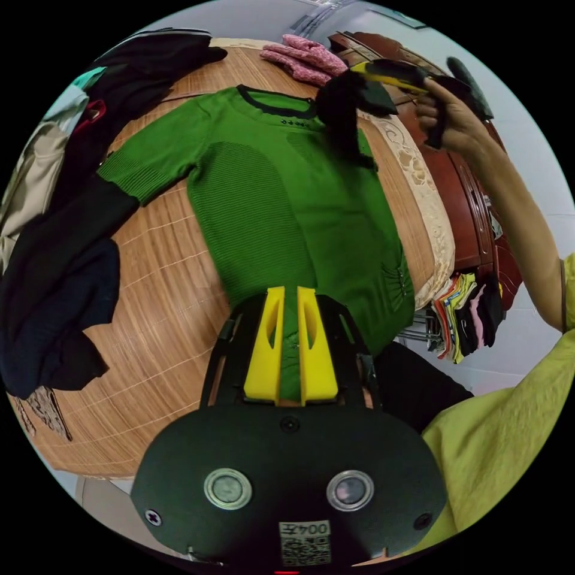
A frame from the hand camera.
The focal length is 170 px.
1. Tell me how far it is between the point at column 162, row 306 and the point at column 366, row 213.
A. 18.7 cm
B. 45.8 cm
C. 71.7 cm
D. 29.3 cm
B
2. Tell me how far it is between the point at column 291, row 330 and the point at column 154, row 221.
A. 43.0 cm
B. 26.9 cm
B
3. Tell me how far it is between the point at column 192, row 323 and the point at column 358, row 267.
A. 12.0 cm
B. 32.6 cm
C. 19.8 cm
B
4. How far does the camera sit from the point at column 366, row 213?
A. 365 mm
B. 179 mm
A
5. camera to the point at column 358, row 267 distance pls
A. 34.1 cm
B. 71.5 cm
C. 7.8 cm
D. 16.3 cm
A
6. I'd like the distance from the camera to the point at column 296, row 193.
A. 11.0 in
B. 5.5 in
A
